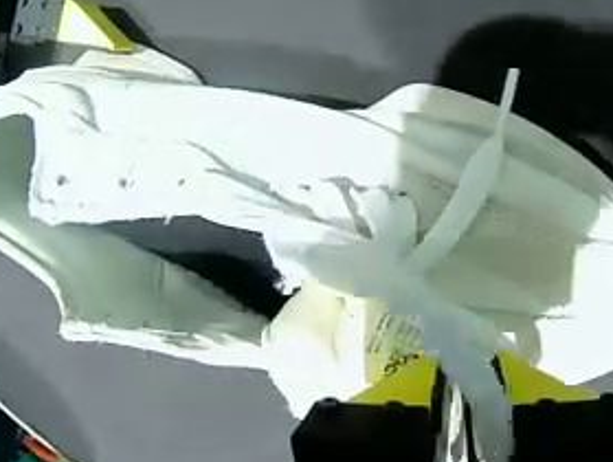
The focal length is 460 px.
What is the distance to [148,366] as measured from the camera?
0.973ft

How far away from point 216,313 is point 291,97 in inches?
3.80

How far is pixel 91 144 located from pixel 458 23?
159 millimetres

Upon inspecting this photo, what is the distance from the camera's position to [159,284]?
198mm

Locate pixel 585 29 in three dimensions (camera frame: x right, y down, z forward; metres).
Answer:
(0.097, -0.074, 0.135)

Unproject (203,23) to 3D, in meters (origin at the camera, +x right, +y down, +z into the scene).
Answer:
(-0.054, -0.091, 0.198)

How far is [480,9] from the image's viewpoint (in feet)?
0.490

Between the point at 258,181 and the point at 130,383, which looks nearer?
the point at 258,181

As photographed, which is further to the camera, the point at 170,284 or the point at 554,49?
the point at 170,284

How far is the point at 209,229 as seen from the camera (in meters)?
0.227

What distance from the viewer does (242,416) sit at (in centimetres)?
27.5

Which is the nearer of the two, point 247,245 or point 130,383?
point 247,245

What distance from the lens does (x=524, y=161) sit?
0.131 meters

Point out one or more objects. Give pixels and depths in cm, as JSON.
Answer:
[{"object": "shoe", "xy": [308, 199], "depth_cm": 15.5}]

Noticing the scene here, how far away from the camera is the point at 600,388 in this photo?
0.585ft

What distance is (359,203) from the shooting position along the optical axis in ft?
0.489

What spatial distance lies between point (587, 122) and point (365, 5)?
98 millimetres

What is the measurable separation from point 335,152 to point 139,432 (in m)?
0.308
